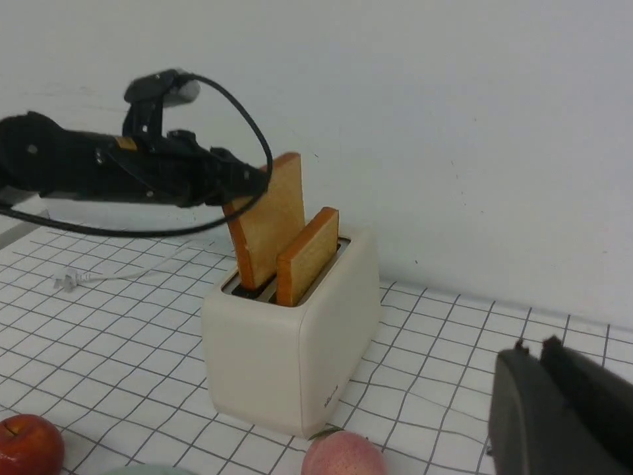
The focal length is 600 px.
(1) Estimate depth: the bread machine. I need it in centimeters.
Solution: 56 centimeters
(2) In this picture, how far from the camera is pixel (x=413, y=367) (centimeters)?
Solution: 74 centimeters
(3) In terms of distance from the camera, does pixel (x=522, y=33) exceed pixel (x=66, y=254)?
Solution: no
